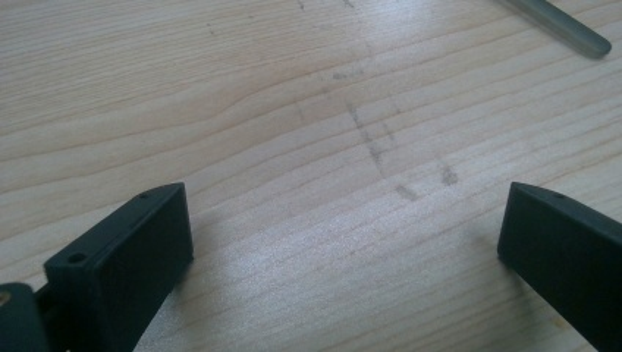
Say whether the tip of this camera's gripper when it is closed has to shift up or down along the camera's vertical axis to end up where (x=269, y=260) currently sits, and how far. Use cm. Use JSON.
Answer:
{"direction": "down", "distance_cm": 2.0}

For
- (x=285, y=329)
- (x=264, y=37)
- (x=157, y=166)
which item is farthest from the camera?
(x=264, y=37)

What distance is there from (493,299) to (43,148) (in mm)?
161

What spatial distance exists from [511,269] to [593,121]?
0.07m

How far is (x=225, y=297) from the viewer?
95 mm

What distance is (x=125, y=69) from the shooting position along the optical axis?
131 mm

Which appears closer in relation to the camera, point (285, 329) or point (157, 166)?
point (285, 329)

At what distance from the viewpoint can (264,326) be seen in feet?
0.30

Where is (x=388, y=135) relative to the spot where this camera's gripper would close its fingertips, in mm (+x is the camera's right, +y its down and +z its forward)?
(18, -21, 5)

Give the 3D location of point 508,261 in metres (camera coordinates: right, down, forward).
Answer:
(0.060, 0.026, 0.096)

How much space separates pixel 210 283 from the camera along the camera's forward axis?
9.7 cm

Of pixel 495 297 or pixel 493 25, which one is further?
pixel 493 25

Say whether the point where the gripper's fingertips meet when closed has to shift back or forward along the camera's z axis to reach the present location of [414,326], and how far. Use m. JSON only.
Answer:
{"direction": "back", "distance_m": 0.021}

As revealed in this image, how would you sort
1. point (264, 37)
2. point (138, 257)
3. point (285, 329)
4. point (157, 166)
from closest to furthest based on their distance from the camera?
point (138, 257)
point (285, 329)
point (157, 166)
point (264, 37)

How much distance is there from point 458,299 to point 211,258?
76 millimetres

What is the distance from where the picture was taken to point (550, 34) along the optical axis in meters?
0.14

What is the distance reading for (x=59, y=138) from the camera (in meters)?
0.12

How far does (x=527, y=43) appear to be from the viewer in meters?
0.14

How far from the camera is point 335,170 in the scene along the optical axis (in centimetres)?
11.2

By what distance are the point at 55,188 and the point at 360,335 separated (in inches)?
4.43

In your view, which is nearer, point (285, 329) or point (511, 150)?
point (285, 329)

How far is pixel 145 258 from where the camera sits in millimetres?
67

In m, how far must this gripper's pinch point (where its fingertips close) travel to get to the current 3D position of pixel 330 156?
0.01

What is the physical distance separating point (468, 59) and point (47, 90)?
17.3 cm

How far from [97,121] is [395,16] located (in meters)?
0.13

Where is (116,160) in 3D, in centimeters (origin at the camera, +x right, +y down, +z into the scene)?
(-7.0, -0.5, 11.4)

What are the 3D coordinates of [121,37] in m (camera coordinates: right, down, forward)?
(-0.083, -0.061, 0.139)
